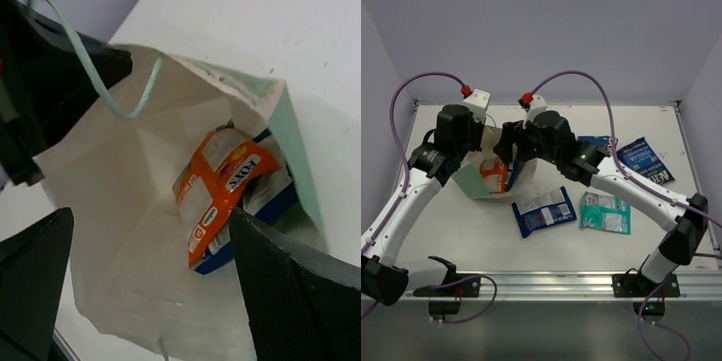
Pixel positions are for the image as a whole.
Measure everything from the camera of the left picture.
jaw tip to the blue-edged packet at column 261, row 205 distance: 7 inches
